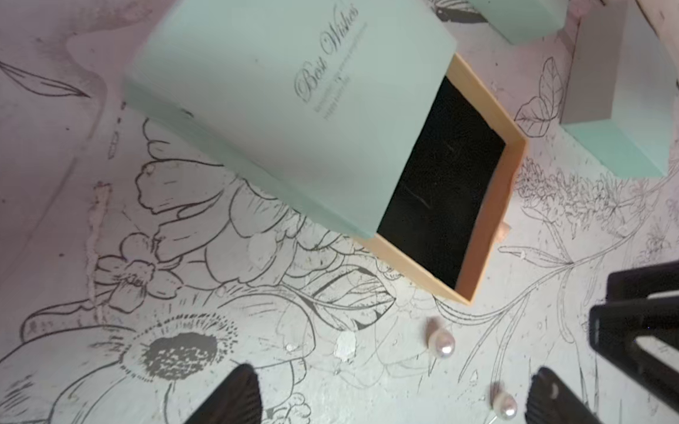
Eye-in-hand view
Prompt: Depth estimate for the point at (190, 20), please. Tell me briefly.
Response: 11.7 cm from the camera.

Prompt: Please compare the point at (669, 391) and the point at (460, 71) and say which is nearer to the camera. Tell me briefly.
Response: The point at (669, 391), it seems.

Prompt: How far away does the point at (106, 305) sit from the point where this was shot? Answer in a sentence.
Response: That's 14.6 cm.

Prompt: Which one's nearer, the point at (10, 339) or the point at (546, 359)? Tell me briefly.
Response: the point at (10, 339)

